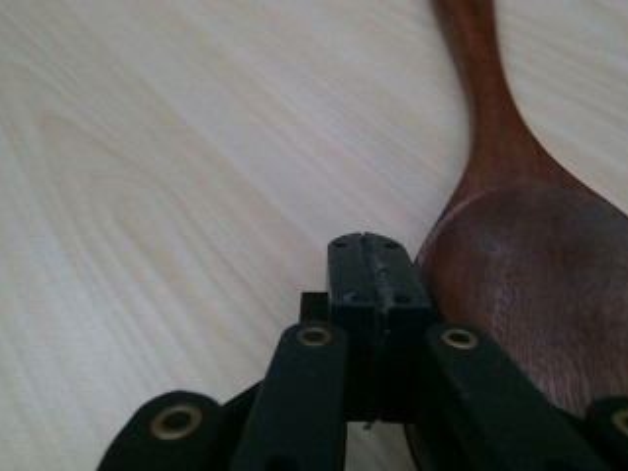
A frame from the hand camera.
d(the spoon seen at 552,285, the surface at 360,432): 53 mm.
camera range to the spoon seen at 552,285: 93 mm.
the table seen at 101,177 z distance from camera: 146 mm.
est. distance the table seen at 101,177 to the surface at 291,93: 72 mm.
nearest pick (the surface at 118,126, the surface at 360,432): The surface at 360,432.
